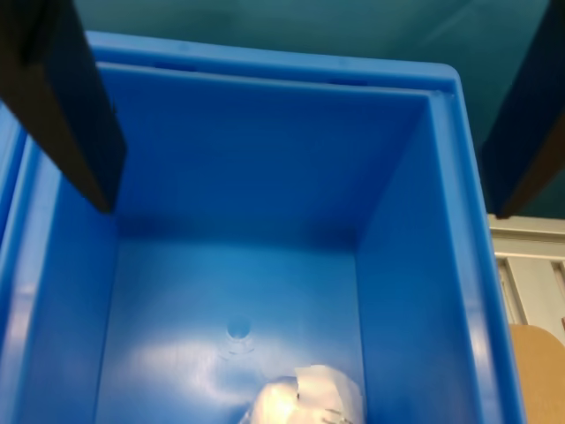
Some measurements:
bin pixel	(416,265)
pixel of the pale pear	No pale pear in view.
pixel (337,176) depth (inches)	10.4
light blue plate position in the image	Not found.
